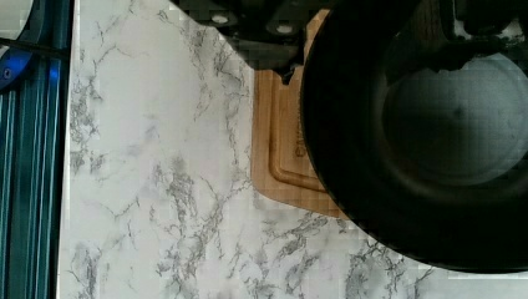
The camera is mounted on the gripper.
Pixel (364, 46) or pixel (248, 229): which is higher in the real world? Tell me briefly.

It's pixel (364, 46).

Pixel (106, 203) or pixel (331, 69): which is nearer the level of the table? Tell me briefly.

It's pixel (106, 203).

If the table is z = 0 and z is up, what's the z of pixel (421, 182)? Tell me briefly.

Its height is 0.019 meters.

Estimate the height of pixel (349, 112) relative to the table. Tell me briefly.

Its height is 0.040 meters.

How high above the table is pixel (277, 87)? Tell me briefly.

It's 0.017 meters up.

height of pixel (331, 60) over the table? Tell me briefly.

It's 0.066 meters up.

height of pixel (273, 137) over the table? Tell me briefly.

Its height is 0.018 meters.

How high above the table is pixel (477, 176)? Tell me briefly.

Its height is 0.016 meters.

